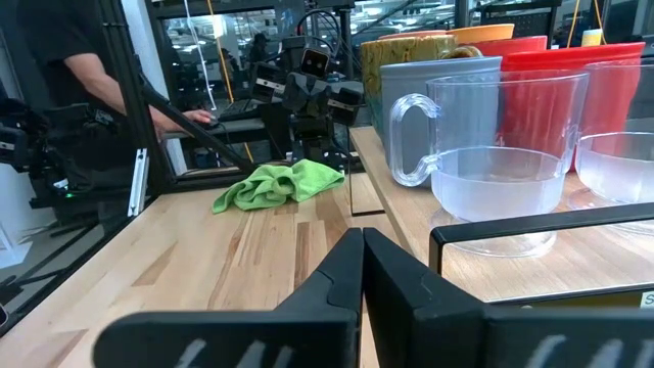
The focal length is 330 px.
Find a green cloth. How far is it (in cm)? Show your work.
Pixel: (276, 183)
Opposite edges: (225, 191), (343, 176)
Span in pixels = √((343 - 225)² + (191 - 176)²) = 119 px
Real span ≈ 25.4 cm
Depth = focal length × real span / span in pixels = 330 × 25.4 / 119 = 70.4 cm
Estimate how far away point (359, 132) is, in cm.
49.8
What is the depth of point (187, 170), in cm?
91.2
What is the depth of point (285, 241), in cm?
51.8
